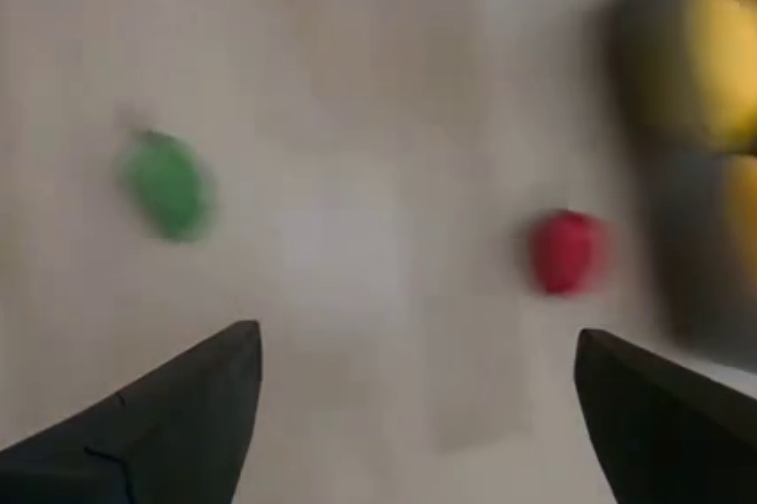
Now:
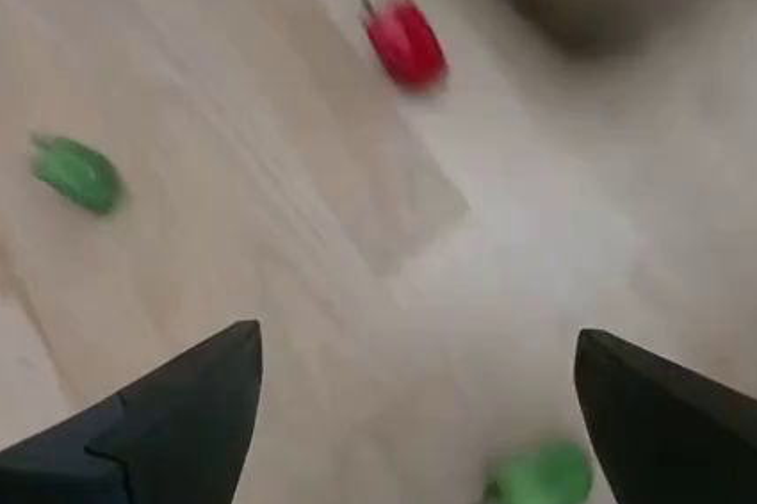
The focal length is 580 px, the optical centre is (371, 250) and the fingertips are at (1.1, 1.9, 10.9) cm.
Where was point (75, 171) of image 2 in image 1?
[163, 167]
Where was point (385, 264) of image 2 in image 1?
[447, 439]
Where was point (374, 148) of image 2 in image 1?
[482, 329]
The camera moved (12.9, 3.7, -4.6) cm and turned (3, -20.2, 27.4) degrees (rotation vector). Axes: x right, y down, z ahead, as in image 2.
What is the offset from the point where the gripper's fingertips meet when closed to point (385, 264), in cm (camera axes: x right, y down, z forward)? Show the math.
Same point in image 1: (447, 439)
Lens distortion: small
Without the rotation = (447, 439) rotated by (-3, 20.2, -27.4) degrees = (776, 384)
Shift in x = 776 - 385 = 391 px
Pixels from centre = 776 - 371 = 405 px
Depth = (focal length * move right - pixels from centre * move ahead) / shift = (580 * 12.9 - 405 * (-4.6)) / 391 = (7482 - (-1863)) / 391 = 9345 / 391 = 23.9 cm
Right of the camera = (x - centre x) * depth / focal length = (385 - 371) * 23.9 / 580 = 0.6 cm
Down from the camera = (y - centre y) * depth / focal length = (264 - 250) * 23.9 / 580 = 0.6 cm
Offset = (right, down, depth) - fingertips = (0.6, 0.6, 23.9) - (1.1, 1.9, 10.9) = (-0.5, -1.3, 13.0) cm
Between the fingers? no
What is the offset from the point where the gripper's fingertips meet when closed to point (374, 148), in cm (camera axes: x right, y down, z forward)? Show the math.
Same point in image 1: (482, 329)
Lens distortion: small
Without the rotation = (482, 329) rotated by (-3, 20.2, -27.4) degrees = (751, 250)
Shift in x = 751 - 374 = 377 px
Pixels from centre = 751 - 371 = 380 px
Depth = (focal length * move right - pixels from centre * move ahead) / shift = (580 * 12.9 - 380 * (-4.6)) / 377 = (7482 - (-1748)) / 377 = 9230 / 377 = 24.5 cm
Right of the camera = (x - centre x) * depth / focal length = (374 - 371) * 24.5 / 580 = 0.1 cm
Down from the camera = (y - centre y) * depth / focal length = (148 - 250) * 24.5 / 580 = -4.3 cm
Offset = (right, down, depth) - fingertips = (0.1, -4.3, 24.5) - (1.1, 1.9, 10.9) = (-1.0, -6.2, 13.6) cm
Between the fingers? no
